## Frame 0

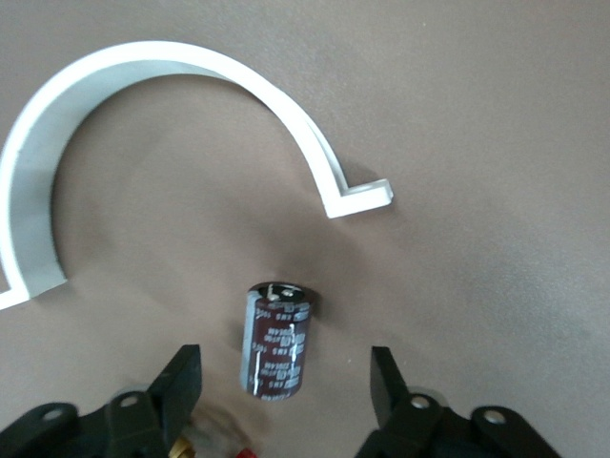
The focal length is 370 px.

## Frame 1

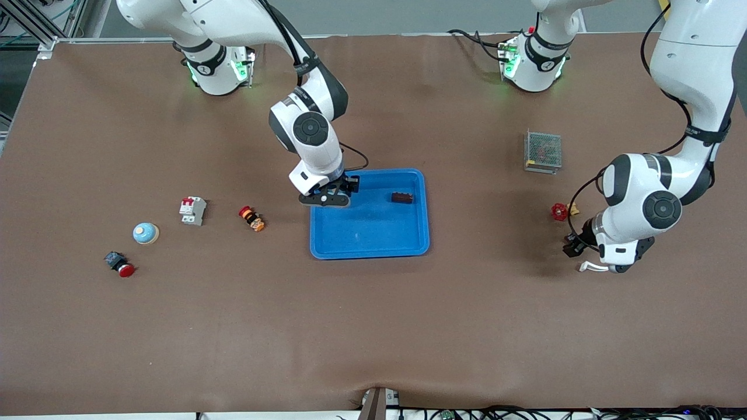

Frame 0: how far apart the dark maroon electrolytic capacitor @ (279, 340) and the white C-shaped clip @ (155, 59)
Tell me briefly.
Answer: Around 13.0 centimeters, point to point.
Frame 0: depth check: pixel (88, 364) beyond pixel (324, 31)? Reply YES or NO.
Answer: YES
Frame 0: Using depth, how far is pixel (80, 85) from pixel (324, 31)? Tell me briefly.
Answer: ~10.8 centimeters
